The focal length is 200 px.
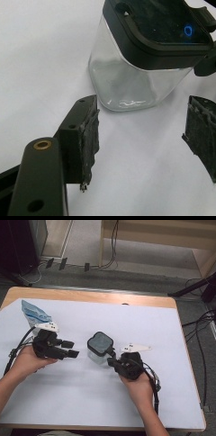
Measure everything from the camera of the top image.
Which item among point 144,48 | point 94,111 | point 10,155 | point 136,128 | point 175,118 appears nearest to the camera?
point 94,111

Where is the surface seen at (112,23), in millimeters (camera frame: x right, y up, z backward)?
(3, 58, -135)

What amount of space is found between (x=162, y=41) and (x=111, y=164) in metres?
0.103

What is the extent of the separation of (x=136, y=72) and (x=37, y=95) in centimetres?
9.1

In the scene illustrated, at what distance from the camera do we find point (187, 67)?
0.146 meters

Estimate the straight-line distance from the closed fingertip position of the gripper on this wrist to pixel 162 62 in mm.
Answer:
45

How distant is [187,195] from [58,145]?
0.474ft

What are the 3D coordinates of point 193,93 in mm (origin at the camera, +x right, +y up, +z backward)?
(107, 19, -239)

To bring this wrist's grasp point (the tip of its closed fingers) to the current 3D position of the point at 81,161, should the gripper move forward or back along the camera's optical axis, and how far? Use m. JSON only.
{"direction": "back", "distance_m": 0.036}

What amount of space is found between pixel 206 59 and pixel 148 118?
3.13 inches

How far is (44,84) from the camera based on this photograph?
0.185 m

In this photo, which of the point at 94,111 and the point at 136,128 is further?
the point at 136,128

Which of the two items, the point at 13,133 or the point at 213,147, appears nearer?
the point at 213,147

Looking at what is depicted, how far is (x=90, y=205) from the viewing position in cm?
14.2

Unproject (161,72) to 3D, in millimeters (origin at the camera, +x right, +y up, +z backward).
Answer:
(40, 26, -142)

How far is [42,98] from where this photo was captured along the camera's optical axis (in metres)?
0.176

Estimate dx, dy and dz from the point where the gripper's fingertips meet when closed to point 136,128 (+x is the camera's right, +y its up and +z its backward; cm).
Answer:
(0.9, -1.2, -7.6)

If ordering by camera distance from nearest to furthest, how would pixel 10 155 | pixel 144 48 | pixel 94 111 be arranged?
1. pixel 94 111
2. pixel 144 48
3. pixel 10 155

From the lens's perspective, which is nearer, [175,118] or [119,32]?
[119,32]

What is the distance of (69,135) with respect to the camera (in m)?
0.074

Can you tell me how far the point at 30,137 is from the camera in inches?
6.16

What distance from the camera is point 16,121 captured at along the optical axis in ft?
0.524

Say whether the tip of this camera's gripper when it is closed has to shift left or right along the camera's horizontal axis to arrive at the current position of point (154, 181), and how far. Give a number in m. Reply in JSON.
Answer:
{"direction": "right", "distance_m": 0.021}

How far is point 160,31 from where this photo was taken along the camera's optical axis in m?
0.129

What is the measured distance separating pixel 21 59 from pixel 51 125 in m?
0.076

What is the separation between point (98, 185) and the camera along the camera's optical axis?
151 millimetres
